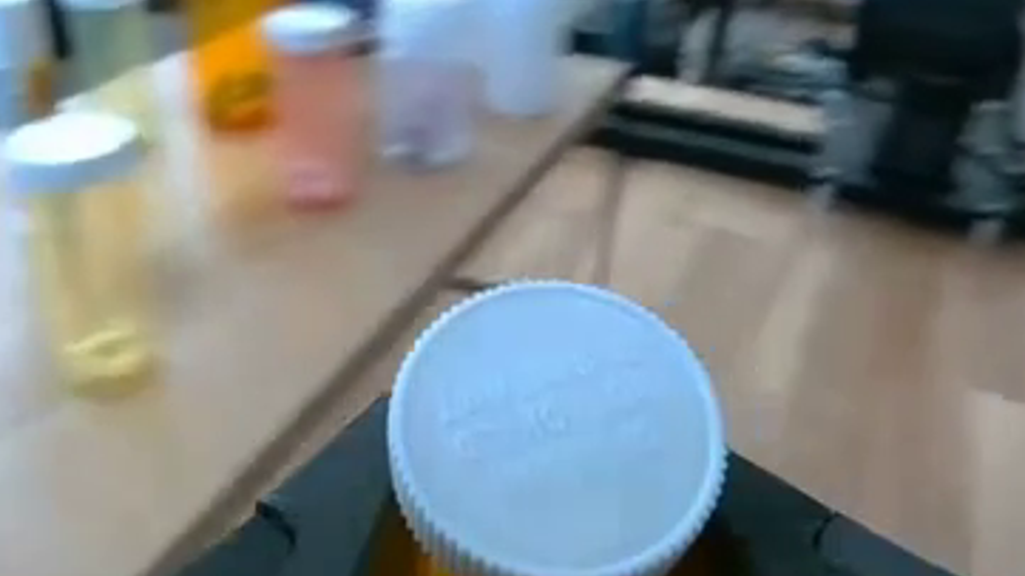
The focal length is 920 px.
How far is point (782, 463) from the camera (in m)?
0.426
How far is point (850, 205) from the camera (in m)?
0.659
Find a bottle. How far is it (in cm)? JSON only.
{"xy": [75, 148], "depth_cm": 19.5}
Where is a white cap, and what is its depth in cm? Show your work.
Position in the image: (555, 412)
Edges: (432, 324), (671, 563)
Apparent size = √((671 − 432)² + (563 − 324)²) = 338 px
Physical size ≈ 2.7 cm
Distance = focal length × physical size ÷ apparent size = 920 × 2.7 ÷ 338 = 7.3 cm
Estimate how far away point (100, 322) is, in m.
0.214
